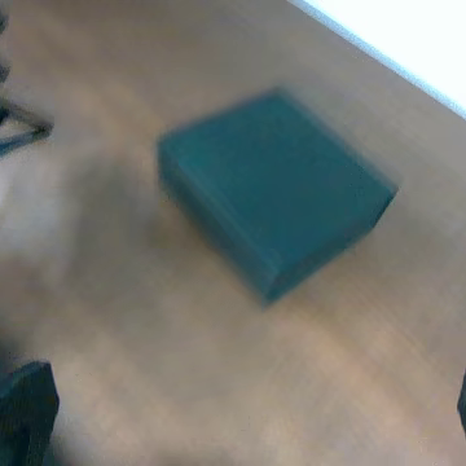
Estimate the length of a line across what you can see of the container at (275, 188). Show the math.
Real size ≈ 18.8 cm
Opposite edges: (207, 236), (328, 128)
Size in pixels = √((328 − 207)² + (236 − 128)²) = 162 px
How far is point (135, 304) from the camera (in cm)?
43.4
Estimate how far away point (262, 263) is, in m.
0.397
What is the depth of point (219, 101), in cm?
62.5
